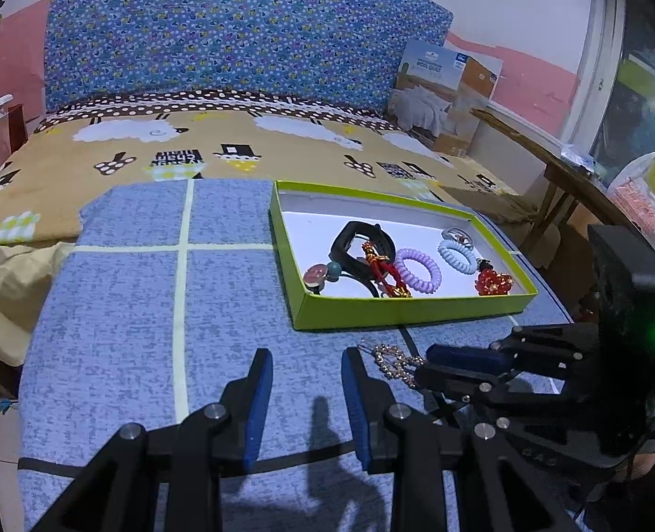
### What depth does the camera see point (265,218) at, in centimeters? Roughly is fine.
Around 27 centimeters.

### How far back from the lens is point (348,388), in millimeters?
About 103 millimeters from the camera.

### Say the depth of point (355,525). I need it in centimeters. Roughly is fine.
I'd estimate 10 centimeters.

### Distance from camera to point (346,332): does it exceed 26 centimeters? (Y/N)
N

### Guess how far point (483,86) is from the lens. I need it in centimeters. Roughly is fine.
About 103 centimeters.

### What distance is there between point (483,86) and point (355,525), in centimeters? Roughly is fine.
About 155 centimeters, straight-line.

